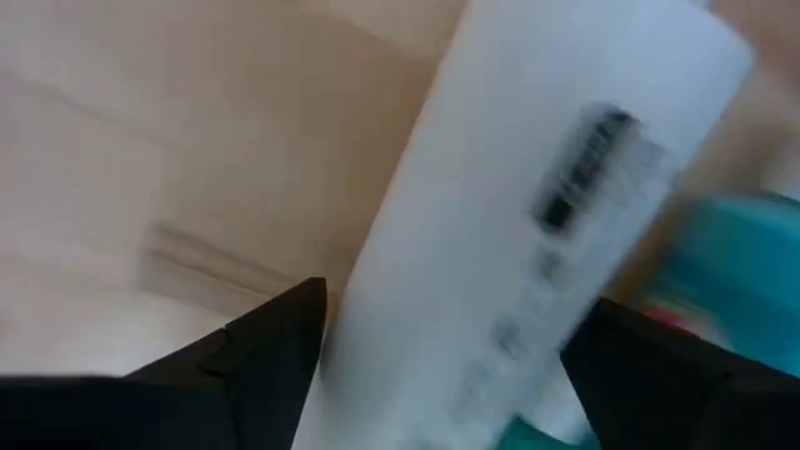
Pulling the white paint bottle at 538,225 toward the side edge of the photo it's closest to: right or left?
right
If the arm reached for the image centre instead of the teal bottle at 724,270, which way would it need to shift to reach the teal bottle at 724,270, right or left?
right
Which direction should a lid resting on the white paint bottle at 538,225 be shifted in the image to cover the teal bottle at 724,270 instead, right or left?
right
